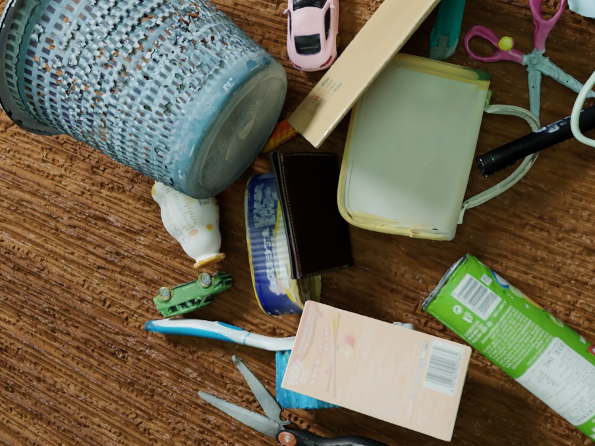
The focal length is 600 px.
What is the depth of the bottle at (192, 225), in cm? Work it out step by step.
Opposite edges: (161, 182), (195, 268)
Physical size ≈ 9.9 cm
Apparent size = √((195 − 161)² + (268 − 182)²) = 92 px
Depth = focal length × physical size / apparent size = 600 × 9.9 / 92 = 64.6 cm
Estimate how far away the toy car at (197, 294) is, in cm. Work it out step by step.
Opposite edges: (155, 306), (232, 279)
Physical size ≈ 8.9 cm
Apparent size = √((232 − 155)² + (306 − 279)²) = 82 px
Depth = focal length × physical size / apparent size = 600 × 8.9 / 82 = 65.1 cm
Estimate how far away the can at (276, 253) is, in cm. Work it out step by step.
Opposite edges: (246, 186), (302, 310)
Physical size ≈ 13.8 cm
Apparent size = √((302 − 246)² + (310 − 186)²) = 136 px
Depth = focal length × physical size / apparent size = 600 × 13.8 / 136 = 60.9 cm
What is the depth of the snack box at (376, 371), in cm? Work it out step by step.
Opposite edges: (293, 345), (461, 395)
Physical size ≈ 16.0 cm
Apparent size = √((461 − 293)² + (395 − 345)²) = 175 px
Depth = focal length × physical size / apparent size = 600 × 16.0 / 175 = 54.9 cm
